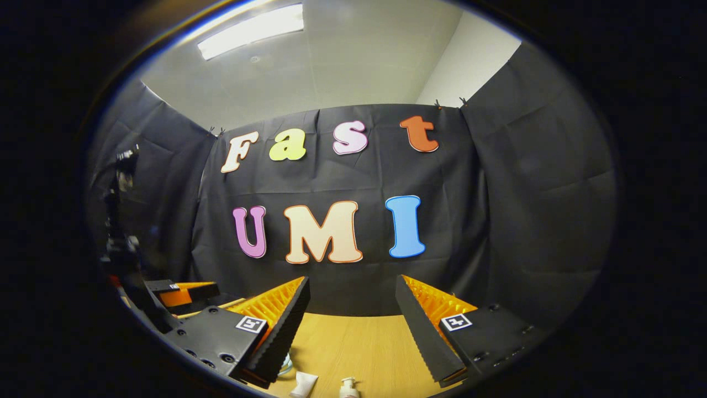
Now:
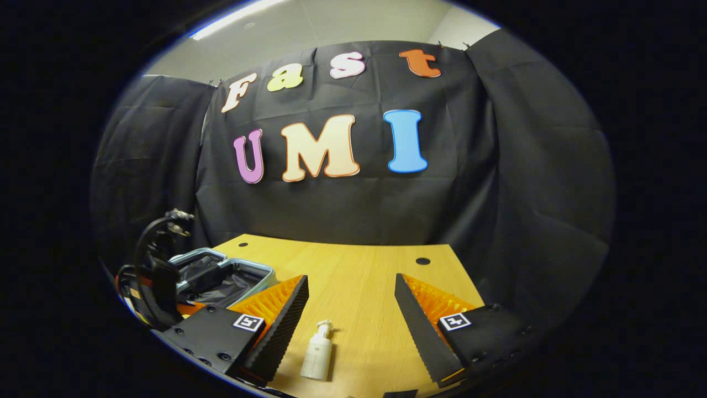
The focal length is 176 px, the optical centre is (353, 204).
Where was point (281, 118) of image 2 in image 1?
[284, 195]
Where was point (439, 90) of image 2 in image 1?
[437, 167]
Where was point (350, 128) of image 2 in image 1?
[353, 216]
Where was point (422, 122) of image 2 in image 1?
[421, 207]
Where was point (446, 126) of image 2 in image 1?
[442, 208]
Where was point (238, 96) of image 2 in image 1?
[239, 157]
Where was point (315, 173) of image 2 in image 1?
[319, 258]
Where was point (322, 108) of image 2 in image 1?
[326, 190]
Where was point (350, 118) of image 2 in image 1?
[353, 205]
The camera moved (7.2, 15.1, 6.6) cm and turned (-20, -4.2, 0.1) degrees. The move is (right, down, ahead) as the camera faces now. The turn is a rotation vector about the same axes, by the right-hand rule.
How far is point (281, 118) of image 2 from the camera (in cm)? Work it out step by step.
Same point in image 1: (284, 195)
Lens distortion: too large to triangulate
Depth ~ 75.0 cm
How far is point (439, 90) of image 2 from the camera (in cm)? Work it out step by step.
Same point in image 1: (437, 167)
Lens distortion: too large to triangulate
Depth ~ 59.2 cm
